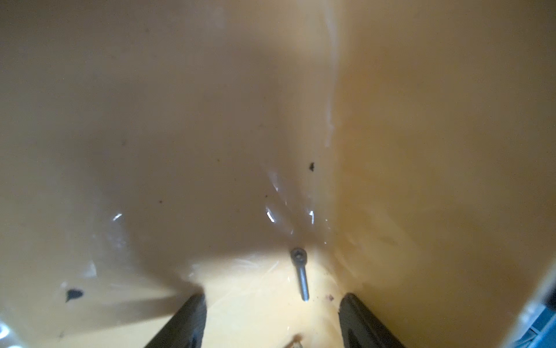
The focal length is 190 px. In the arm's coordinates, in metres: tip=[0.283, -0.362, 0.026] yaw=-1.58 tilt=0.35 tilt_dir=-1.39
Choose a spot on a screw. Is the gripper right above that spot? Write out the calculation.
Screw: at (298, 254)
Where the gripper would land: (265, 280)
Error right in the image: about 0.019 m
Error up in the image: about 0.011 m
Image right, in the arm's axes = (cos(yaw), sin(yaw)) = (cos(-1.58), sin(-1.58)) = (-0.009, -1.000)
Image up, in the arm's axes = (-sin(yaw), cos(yaw)) = (1.000, -0.009)
Move = error right * image right + error up * image up = 0.019 * (-0.009, -1.000) + 0.011 * (1.000, -0.009) = (0.011, -0.019) m
New position = tip + move = (0.283, -0.362) + (0.011, -0.019) = (0.294, -0.381) m
Distance to move = sqrt(0.011^2 + (-0.019)^2) = 0.022 m
Lined up (within 0.02 m)? 0.022 >= 0.02, so no
